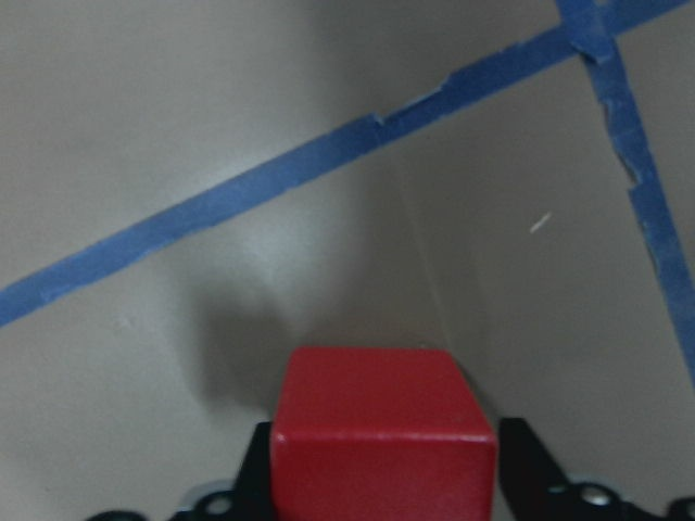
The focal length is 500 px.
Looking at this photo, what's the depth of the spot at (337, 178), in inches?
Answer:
I'd estimate 5.7 inches.
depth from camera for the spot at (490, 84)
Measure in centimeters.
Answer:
The depth is 13.9 centimeters.
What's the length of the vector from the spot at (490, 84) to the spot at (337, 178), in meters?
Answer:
The distance is about 0.050 meters.
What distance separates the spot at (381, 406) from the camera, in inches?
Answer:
About 4.7 inches from the camera.
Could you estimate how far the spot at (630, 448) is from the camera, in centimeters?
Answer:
Estimated at 16.4 centimeters.
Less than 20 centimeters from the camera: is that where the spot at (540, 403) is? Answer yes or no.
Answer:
yes
